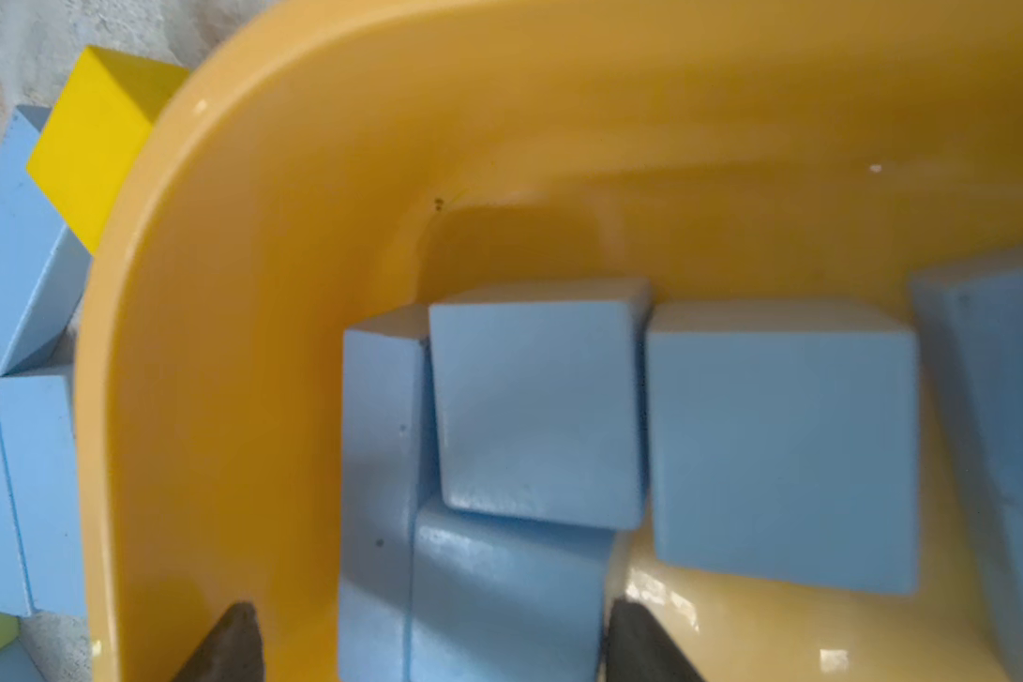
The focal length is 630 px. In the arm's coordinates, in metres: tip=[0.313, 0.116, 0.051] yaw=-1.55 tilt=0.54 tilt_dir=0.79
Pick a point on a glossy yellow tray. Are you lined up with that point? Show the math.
Glossy yellow tray: at (242, 141)
Where the gripper would land: (451, 606)
Offset right in the picture ≈ -0.014 m
Offset up in the picture ≈ 0.065 m
Picture right, in the arm's axes = (cos(yaw), sin(yaw)) = (cos(-1.55), sin(-1.55)) = (0.021, -1.000)
Picture up, in the arm's axes = (-sin(yaw), cos(yaw)) = (1.000, 0.021)
Move = offset right × picture right + offset up × picture up = -0.014 × (0.021, -1.000) + 0.065 × (1.000, 0.021) = (0.065, 0.015) m
New position = tip + move = (0.313, 0.116) + (0.065, 0.015) = (0.378, 0.131) m
Length of the move = √(0.065² + 0.015²) = 0.067 m
Lined up (within 0.02 m)? 0.067 ≥ 0.02, so no
